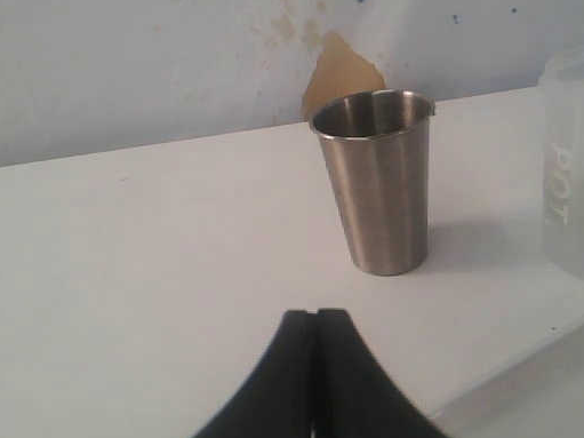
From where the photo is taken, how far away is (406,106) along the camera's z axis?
1.364 feet

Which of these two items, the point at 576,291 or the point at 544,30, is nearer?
the point at 576,291

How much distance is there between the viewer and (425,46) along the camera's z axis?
0.726 m

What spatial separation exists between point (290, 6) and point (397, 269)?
16.54 inches

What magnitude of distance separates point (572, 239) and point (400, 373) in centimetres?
15.3

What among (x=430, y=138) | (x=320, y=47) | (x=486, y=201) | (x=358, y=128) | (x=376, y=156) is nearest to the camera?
(x=376, y=156)

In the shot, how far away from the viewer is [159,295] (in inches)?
18.68

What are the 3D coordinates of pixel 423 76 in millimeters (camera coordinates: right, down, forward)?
(178, -193, 748)

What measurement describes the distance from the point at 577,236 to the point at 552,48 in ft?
1.421

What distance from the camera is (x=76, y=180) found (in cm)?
70.9

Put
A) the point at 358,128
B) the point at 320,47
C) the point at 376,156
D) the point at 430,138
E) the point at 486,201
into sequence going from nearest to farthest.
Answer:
the point at 376,156
the point at 358,128
the point at 486,201
the point at 430,138
the point at 320,47

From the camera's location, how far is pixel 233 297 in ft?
1.491

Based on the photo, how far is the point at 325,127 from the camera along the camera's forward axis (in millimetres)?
417

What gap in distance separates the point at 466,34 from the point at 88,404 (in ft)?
1.990

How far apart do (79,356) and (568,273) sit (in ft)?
1.192

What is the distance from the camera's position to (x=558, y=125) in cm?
35.3

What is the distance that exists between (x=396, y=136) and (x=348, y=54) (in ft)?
1.342

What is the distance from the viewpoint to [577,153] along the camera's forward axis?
0.348 meters

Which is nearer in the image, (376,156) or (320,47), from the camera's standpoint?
(376,156)

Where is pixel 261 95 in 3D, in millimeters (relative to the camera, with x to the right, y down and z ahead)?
(-43, -172, 778)

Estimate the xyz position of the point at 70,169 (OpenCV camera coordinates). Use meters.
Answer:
(-0.288, -0.064, 0.741)

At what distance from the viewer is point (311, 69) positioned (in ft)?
2.473

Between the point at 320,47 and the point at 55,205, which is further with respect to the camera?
the point at 320,47
